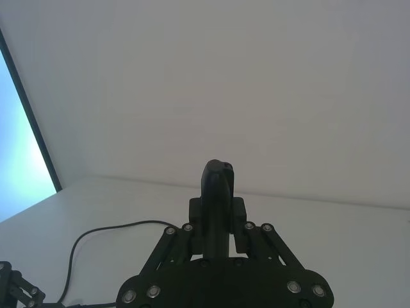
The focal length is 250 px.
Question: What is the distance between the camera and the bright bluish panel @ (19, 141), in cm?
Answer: 83.4

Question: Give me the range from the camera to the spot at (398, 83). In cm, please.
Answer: 41.9

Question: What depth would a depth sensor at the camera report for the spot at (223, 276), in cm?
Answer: 10.2

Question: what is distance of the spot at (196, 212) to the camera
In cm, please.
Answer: 15.6

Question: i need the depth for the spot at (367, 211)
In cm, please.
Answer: 49.2

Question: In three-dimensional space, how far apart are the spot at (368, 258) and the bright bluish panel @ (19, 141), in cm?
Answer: 100.5

